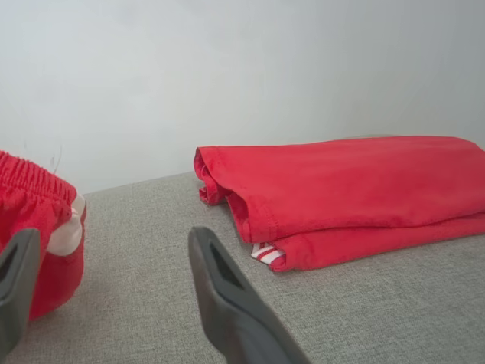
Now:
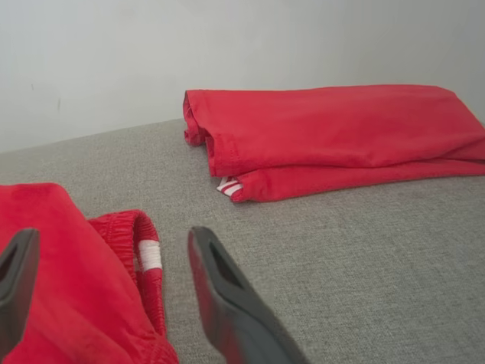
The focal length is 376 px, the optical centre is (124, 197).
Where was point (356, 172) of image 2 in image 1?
[401, 233]
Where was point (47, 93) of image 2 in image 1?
[40, 149]
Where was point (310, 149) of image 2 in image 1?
[350, 209]
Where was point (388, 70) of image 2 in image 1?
[379, 118]
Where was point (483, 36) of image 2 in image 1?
[466, 83]
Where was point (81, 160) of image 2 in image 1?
[88, 224]
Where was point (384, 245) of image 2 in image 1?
[454, 317]
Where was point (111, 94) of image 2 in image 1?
[106, 149]
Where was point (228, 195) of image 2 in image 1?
[266, 263]
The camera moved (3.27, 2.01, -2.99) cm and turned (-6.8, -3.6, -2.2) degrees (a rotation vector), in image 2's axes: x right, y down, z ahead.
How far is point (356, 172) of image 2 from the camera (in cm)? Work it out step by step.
In image 1: (401, 233)
Lens distortion: small
Without the rotation = (401, 233) rotated by (6.8, 3.6, 2.2) degrees = (437, 200)
Shift in x = 437 - 356 = 81 px
Pixels from centre = 437 - 124 = 313 px
Depth = (focal length · move right - pixels from centre · move ahead) / shift = (376 · 3.27 - 313 · (-2.99)) / 81 = (1229.52 - (-935.87)) / 81 = 2165.39 / 81 = 26.7 cm
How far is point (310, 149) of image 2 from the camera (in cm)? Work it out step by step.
In image 1: (350, 209)
Lens distortion: small
Without the rotation = (350, 209) rotated by (6.8, 3.6, 2.2) degrees = (384, 173)
Shift in x = 384 - 310 = 74 px
Pixels from centre = 384 - 124 = 260 px
Depth = (focal length · move right - pixels from centre · move ahead) / shift = (376 · 3.27 - 260 · (-2.99)) / 74 = (1229.52 - (-777.4)) / 74 = 2006.92 / 74 = 27.1 cm
